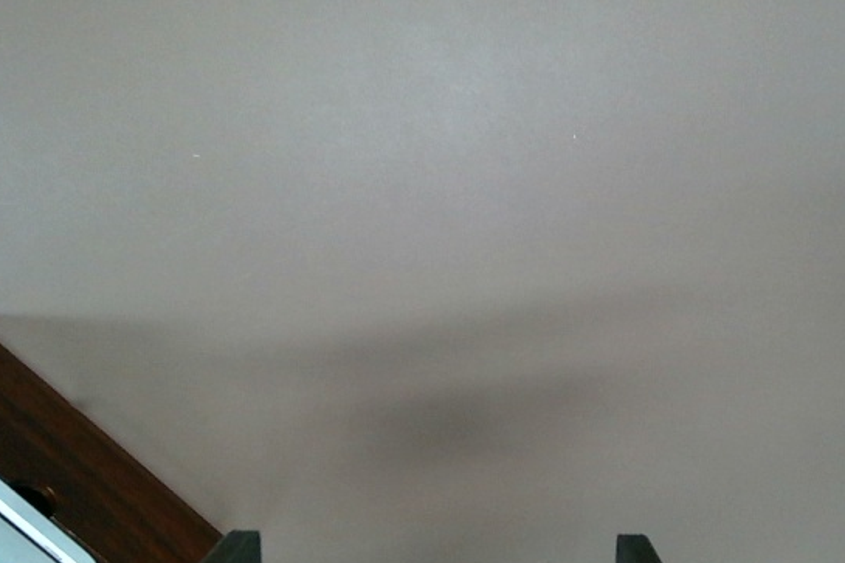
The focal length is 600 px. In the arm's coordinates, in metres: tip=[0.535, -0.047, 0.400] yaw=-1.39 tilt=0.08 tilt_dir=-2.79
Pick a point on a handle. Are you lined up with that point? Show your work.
Handle: at (33, 556)
Going straight down, the gripper lands at: (456, 271)
Gap right in the picture: about -0.297 m
Gap up in the picture: about -0.169 m
Picture right, in the arm's axes = (cos(yaw), sin(yaw)) = (cos(-1.39), sin(-1.39)) = (0.180, -0.984)
Picture up, in the arm's axes = (-sin(yaw), cos(yaw)) = (0.984, 0.180)
Move = gap right * picture right + gap up * picture up = -0.297 * (0.180, -0.984) + (-0.169) * (0.984, 0.180) = (-0.220, 0.262) m
Goal = tip + move = (0.535, -0.047) + (-0.220, 0.262) = (0.315, 0.215) m
Length of the move = sqrt((-0.220)^2 + 0.262^2) = 0.342 m
Lined up (within 0.02 m)? 0.342 >= 0.02, so no
